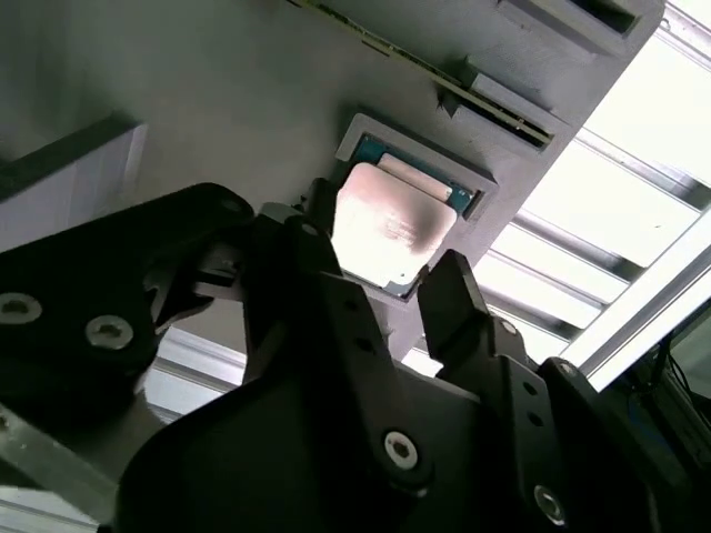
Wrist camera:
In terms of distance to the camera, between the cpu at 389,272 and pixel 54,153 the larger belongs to the cpu at 389,272.
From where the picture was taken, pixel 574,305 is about 207 millimetres away.
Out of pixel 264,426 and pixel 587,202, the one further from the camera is pixel 587,202.
